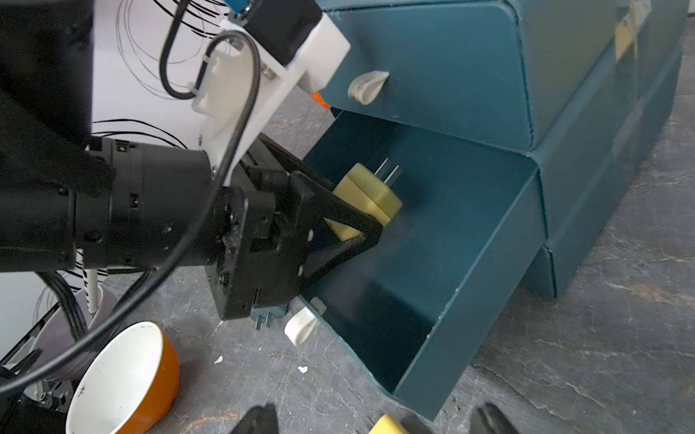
Give me the range from the camera to point [453, 372]. A rough figure will do.
Answer: 7 inches.
Tell me the distance from the viewpoint to point [548, 248]. A rough figure will do.
Answer: 9 inches.
Estimate the distance between the camera and point [302, 223]. A rough figure will do.
Answer: 7 inches.
